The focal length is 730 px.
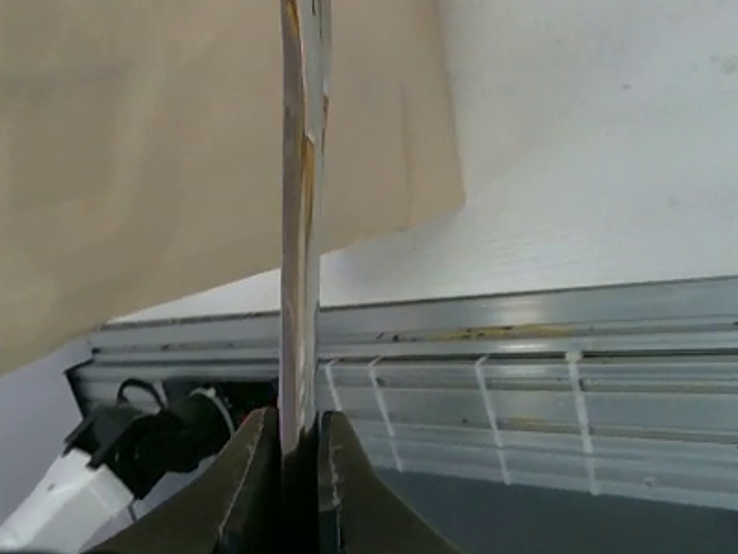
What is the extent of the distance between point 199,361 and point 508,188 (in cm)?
40.7

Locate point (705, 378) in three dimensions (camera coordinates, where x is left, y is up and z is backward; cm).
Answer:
(-18.3, -5.6, -40.2)

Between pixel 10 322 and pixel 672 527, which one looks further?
pixel 672 527

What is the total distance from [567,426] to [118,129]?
33.9 cm

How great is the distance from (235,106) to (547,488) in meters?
0.337

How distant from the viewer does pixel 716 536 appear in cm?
42.1

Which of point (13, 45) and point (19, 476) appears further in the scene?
point (19, 476)

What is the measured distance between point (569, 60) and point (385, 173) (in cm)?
11.2

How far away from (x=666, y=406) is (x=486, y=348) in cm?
12.1

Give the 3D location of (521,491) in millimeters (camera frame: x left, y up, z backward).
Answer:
(-107, -151, -506)

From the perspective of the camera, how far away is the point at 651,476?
17.24 inches

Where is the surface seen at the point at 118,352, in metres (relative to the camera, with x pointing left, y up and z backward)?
(0.298, -0.089, -0.845)

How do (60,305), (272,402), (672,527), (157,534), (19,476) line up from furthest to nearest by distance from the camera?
(19,476) → (272,402) → (672,527) → (60,305) → (157,534)

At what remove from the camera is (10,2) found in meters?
0.208

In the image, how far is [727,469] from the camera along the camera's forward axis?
1.335 feet

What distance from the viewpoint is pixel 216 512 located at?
3.52 inches

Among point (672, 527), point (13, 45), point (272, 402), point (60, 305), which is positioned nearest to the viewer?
point (13, 45)

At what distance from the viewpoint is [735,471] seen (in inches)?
15.89

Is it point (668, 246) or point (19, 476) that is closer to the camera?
point (668, 246)

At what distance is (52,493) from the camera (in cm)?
57.6

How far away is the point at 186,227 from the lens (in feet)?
0.919

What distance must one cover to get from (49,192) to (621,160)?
289 mm

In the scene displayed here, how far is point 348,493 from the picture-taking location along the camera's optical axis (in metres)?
0.098
